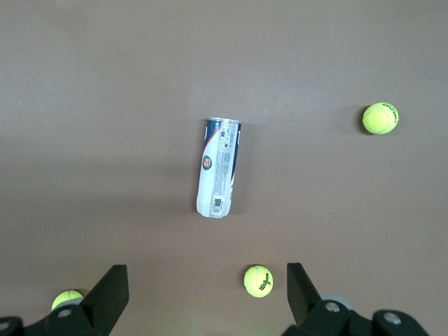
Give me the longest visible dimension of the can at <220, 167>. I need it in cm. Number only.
20.8
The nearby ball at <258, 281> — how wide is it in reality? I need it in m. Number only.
0.070
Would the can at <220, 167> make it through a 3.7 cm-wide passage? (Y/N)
N.
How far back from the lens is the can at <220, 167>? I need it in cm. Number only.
55.6
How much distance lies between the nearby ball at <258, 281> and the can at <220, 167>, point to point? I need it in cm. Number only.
27.5
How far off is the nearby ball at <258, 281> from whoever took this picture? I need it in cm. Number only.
61.0
